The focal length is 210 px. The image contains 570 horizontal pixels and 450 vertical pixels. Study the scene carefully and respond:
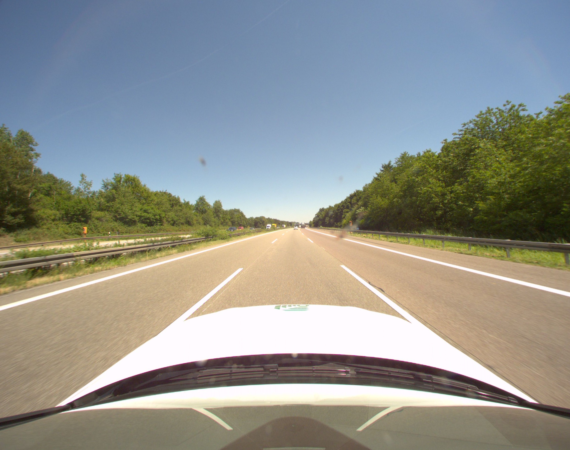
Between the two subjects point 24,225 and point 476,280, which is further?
point 24,225

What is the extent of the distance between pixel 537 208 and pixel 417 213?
12809 mm

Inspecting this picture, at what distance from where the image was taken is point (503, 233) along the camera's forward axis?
14034 mm

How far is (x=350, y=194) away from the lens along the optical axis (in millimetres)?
72188

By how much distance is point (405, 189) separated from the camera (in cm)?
2820

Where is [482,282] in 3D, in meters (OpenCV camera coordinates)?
(4.90, 1.48, 5.39)

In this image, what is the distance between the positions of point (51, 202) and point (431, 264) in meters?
53.4

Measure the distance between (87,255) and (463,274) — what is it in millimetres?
13372

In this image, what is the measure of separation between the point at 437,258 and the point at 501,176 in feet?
38.9

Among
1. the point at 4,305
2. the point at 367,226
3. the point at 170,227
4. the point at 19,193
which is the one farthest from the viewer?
the point at 170,227

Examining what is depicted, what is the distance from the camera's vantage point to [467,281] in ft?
18.0

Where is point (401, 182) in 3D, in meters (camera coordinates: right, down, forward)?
(15.74, -5.71, 29.87)

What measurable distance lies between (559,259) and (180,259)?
1666 centimetres

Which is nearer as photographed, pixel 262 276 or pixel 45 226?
pixel 262 276

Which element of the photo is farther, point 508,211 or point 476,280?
point 508,211

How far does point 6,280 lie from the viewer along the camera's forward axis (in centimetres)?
609

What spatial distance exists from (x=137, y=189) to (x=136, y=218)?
8.76m

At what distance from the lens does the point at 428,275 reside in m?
6.22

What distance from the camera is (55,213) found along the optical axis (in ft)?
96.3

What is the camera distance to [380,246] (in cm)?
1489

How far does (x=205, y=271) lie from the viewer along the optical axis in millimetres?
7257

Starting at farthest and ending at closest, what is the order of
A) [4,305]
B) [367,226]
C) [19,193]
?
[367,226] > [19,193] > [4,305]

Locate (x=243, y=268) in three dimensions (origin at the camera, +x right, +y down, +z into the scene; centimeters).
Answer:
(-165, 160, 773)
